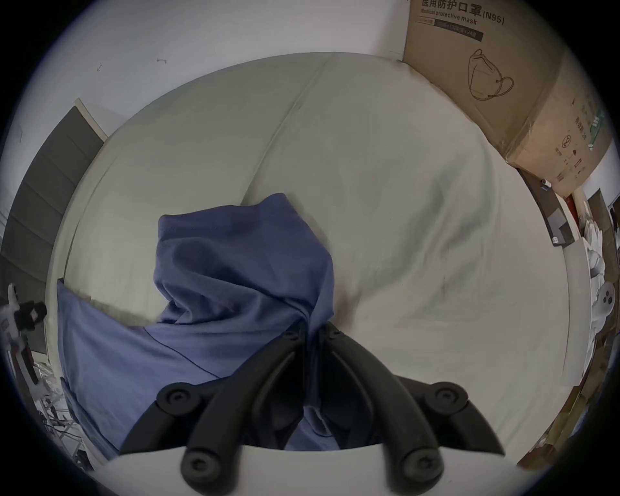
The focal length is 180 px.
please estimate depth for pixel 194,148 0.190 metres.
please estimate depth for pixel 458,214 0.135 metres.
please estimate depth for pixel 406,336 0.105 metres.
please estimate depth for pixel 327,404 0.074 metres.
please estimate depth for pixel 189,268 0.124 metres.
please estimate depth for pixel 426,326 0.105 metres.
